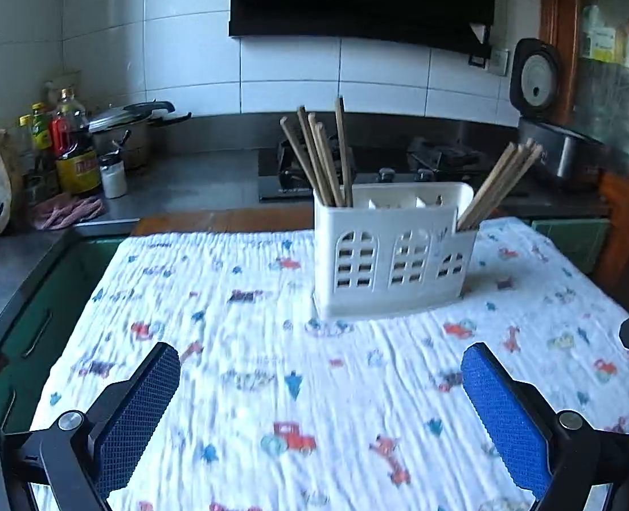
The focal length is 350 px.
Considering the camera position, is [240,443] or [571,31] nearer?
[240,443]

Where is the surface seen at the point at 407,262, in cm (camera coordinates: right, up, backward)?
(10.2, -0.7, -37.9)

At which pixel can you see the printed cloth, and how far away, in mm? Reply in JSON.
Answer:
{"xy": [259, 391], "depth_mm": 317}

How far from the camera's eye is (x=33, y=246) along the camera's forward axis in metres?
0.57

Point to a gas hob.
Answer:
[374, 167]

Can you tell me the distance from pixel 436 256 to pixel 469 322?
0.323ft

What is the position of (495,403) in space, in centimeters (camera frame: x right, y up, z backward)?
(5.1, -4.2, -8.4)

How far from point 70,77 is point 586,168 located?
1.74 meters

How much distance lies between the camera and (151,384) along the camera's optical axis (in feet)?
0.29

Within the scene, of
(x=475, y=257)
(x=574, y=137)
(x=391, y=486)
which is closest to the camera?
(x=391, y=486)

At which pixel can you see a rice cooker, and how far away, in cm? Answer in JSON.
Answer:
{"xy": [553, 146], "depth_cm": 88.7}

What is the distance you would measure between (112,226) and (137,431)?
714 millimetres

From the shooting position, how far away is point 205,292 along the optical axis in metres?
0.45

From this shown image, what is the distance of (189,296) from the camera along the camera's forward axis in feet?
1.45

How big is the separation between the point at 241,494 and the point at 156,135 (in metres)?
1.12

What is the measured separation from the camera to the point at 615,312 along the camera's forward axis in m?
0.39

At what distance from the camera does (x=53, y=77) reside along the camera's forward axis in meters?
0.81

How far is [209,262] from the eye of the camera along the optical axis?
0.52m

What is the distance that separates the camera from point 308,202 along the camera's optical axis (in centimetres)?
75.8

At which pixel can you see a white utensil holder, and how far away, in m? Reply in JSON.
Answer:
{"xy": [394, 250], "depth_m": 0.368}

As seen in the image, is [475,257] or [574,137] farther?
[574,137]
